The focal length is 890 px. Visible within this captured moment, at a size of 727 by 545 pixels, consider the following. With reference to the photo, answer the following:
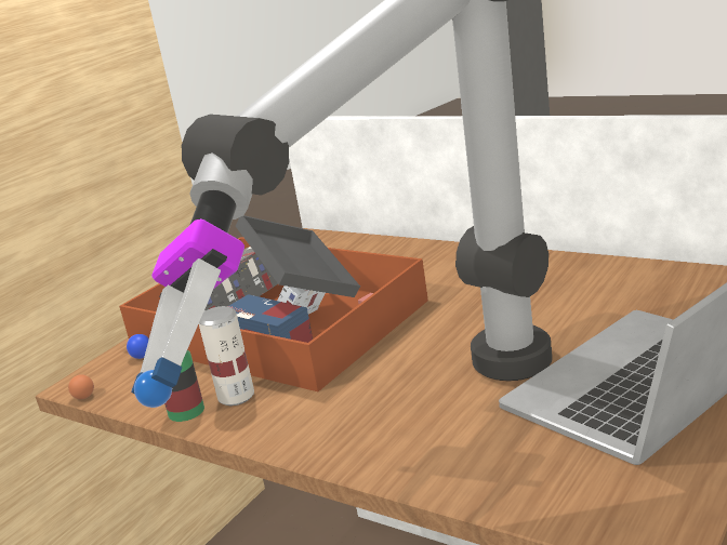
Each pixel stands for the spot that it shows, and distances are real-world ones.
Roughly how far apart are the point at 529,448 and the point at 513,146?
14.35 inches

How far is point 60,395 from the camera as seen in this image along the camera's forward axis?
1.35 meters

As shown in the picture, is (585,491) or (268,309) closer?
(585,491)

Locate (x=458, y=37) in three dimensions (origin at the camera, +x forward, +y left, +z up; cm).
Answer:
(105.3, -11.2, 27.8)

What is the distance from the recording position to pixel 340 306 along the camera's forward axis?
148.1cm

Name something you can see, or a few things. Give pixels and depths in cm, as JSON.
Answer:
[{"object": "ball", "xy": [137, 346], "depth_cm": 139.9}, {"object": "can", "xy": [226, 356], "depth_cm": 120.7}, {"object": "tray", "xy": [296, 257], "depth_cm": 141.9}]

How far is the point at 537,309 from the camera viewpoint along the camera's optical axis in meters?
1.37

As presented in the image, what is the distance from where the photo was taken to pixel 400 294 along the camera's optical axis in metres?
1.39

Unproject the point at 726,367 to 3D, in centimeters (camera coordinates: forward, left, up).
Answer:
(104.5, -42.1, -11.0)

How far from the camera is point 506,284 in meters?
1.14

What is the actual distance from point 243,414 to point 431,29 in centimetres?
56.7

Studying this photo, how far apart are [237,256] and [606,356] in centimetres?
56.2

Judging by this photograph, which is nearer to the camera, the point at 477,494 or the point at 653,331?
the point at 477,494

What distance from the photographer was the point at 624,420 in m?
1.05

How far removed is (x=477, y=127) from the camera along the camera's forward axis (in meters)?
1.08

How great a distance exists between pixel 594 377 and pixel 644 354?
0.09 meters

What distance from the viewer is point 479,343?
122.8 centimetres
